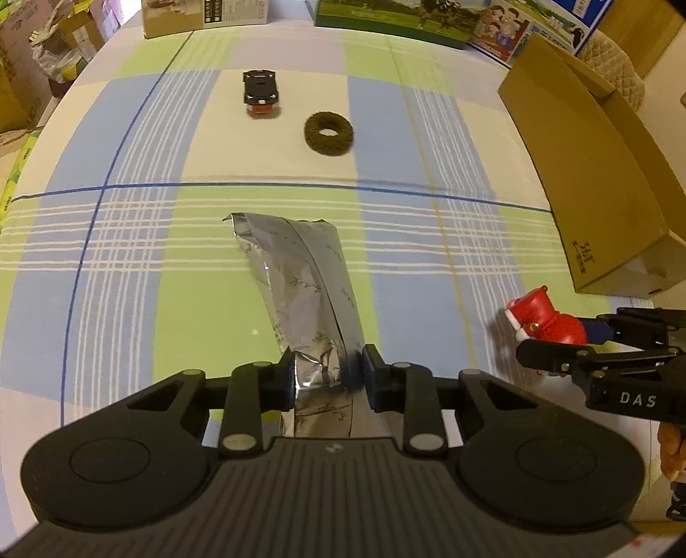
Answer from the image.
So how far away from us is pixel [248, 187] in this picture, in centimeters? 23.6 cm
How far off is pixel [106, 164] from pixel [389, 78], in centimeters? 32.7 cm
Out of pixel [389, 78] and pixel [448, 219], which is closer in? Pixel [448, 219]
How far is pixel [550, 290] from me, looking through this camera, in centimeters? 25.6 cm
